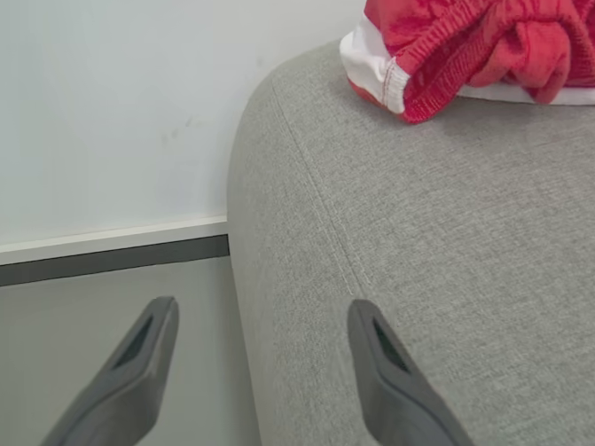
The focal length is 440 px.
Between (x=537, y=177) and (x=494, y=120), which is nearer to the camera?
(x=537, y=177)

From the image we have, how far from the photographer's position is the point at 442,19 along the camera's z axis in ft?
0.708

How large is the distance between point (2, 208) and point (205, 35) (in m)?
0.333

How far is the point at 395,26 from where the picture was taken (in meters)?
0.234

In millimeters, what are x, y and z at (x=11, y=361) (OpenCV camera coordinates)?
(-357, 170, 495)

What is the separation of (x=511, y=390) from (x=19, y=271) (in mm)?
649

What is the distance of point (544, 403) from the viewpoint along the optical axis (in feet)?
0.406

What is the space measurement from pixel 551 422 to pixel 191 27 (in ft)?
1.537

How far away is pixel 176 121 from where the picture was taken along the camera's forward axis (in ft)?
1.715

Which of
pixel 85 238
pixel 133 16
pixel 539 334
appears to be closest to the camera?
pixel 539 334

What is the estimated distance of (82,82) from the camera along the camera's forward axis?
47.1cm

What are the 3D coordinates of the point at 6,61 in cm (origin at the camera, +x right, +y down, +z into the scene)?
(-29.6, -16.4, 43.9)

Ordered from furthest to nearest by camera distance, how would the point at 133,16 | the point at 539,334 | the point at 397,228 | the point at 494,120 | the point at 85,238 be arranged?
the point at 85,238 → the point at 133,16 → the point at 494,120 → the point at 397,228 → the point at 539,334

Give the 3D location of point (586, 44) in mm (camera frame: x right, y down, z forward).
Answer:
(116, -71, 189)

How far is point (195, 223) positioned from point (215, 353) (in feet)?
0.618

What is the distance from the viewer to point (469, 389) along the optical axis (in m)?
0.134

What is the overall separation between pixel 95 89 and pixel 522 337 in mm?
483

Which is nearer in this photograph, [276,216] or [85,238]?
[276,216]

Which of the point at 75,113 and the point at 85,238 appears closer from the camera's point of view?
the point at 75,113

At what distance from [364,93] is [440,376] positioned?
17.1 centimetres

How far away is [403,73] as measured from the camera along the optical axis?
0.223 metres

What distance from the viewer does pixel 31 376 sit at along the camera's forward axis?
48.1 cm

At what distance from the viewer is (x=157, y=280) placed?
24.17 inches
